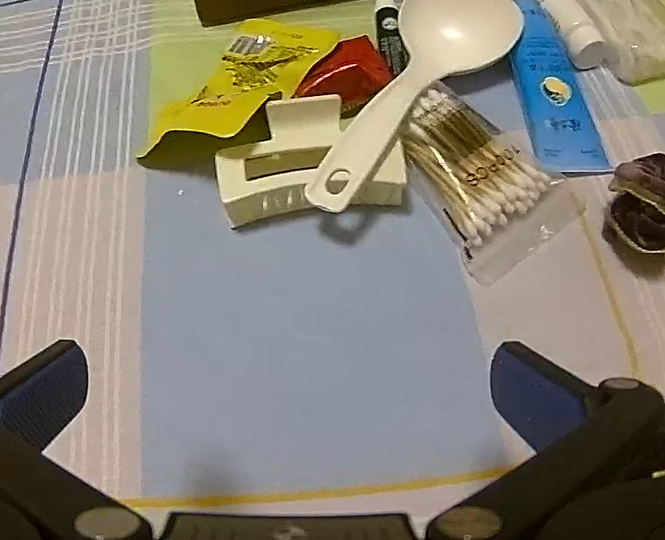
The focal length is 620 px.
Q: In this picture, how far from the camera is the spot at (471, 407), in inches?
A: 9.9in
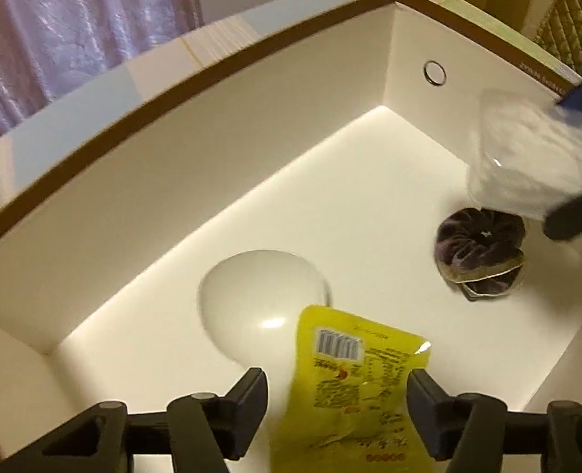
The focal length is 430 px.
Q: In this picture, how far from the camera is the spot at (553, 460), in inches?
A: 2.4in
